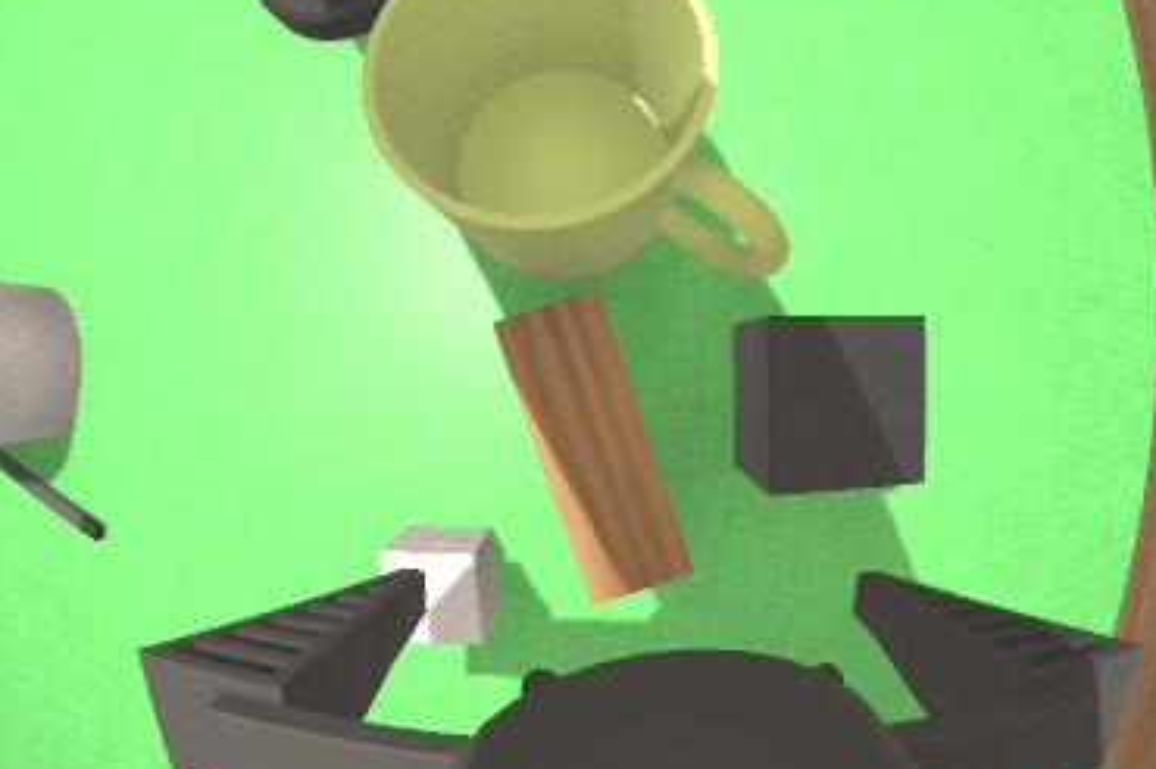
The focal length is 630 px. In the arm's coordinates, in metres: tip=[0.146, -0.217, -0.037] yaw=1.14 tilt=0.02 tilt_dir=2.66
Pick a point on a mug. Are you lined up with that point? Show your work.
Mug: pixel (557, 101)
Going straight down, the gripper lands at: (637, 553)
Offset right in the image: about -0.030 m
Offset up in the image: about 0.150 m
Image right, in the arm's axes = (cos(yaw), sin(yaw)) = (cos(1.14), sin(1.14)) = (0.418, 0.909)
Image up, in the arm's axes = (-sin(yaw), cos(yaw)) = (-0.909, 0.418)
Move = offset right * image right + offset up * image up = -0.030 * (0.418, 0.909) + 0.150 * (-0.909, 0.418) = (-0.149, 0.035) m
Goal = tip + move = (0.146, -0.217) + (-0.149, 0.035) = (-0.003, -0.182) m
Length of the move = sqrt((-0.149)^2 + 0.035^2) = 0.153 m
Lined up (within 0.02 m)? 0.153 >= 0.02, so no
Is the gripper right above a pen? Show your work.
Pen: pixel (45, 492)
Going straight down, the gripper lands at: (637, 553)
Offset right in the image: about -0.284 m
Offset up in the image: about -0.013 m, ignoring height (the point only appears above the landing spot because of the viewpoint)
Image right, in the arm's axes = (cos(yaw), sin(yaw)) = (cos(1.14), sin(1.14)) = (0.418, 0.909)
Image up, in the arm's axes = (-sin(yaw), cos(yaw)) = (-0.909, 0.418)
Move = offset right * image right + offset up * image up = -0.284 * (0.418, 0.909) + (-0.013) * (-0.909, 0.418) = (-0.107, -0.264) m
Goal = tip + move = (0.146, -0.217) + (-0.107, -0.264) = (0.039, -0.481) m
Length of the move = sqrt((-0.107)^2 + (-0.264)^2) = 0.285 m
Lined up (within 0.02 m)? 0.285 >= 0.02, so no
